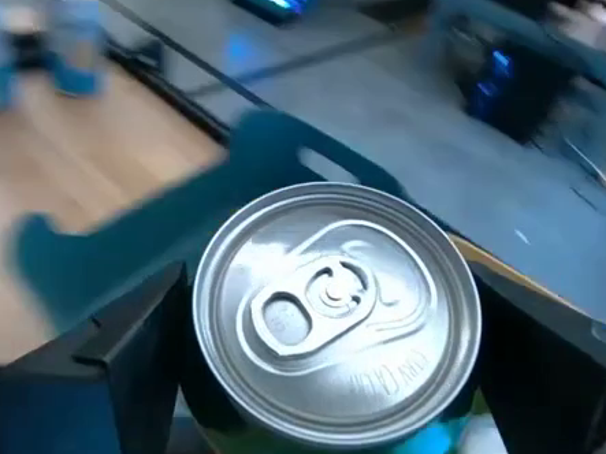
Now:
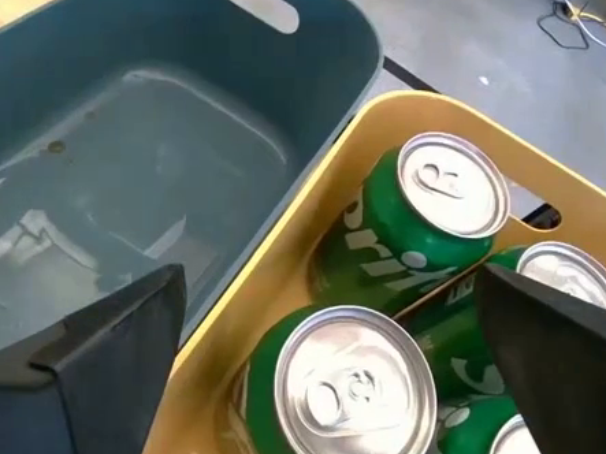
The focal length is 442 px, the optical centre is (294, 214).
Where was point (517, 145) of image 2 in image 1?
[504, 271]
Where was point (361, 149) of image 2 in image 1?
hidden
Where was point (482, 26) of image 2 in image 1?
[516, 188]
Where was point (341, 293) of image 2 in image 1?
hidden
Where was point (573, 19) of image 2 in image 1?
[605, 184]
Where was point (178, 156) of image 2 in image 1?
hidden
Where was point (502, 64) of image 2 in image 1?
[538, 222]
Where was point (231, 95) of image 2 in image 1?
hidden
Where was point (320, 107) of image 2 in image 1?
hidden
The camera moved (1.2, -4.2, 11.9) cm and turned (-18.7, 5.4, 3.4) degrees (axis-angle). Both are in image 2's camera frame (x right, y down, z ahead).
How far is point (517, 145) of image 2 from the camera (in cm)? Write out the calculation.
Match in image 1: (504, 271)
Lens distortion: small
With the camera's turn undone = (504, 271) rotated by (18.7, -5.4, -3.4) degrees = (456, 115)
Shift in x = 456 - 517 = -61 px
Pixels from centre = 456 - 294 = 162 px
Depth = (focal length · move right - pixels from centre · move ahead) / shift = (442 · 1.2 - 162 · 11.9) / (-61) = (530.4 - 1927.8) / (-61) = -1397.4 / (-61) = 22.9 cm
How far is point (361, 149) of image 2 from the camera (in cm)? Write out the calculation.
Match in image 1: hidden, so can't triangulate
Depth ≈ 23.0 cm
